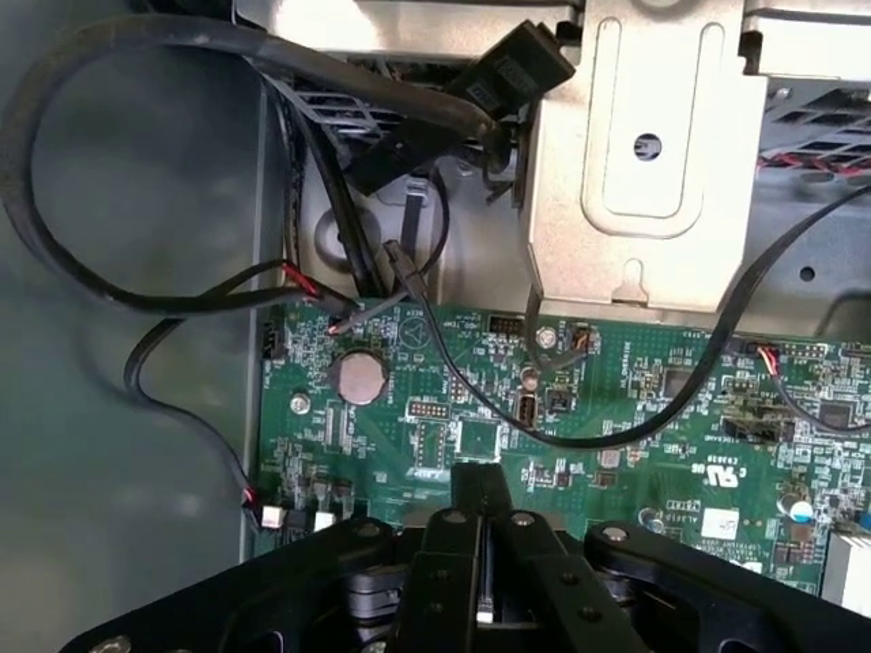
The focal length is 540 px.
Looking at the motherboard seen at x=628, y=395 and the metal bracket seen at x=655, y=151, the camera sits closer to the metal bracket.
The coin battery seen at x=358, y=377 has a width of 2 cm.
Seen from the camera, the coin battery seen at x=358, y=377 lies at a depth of 21 cm.
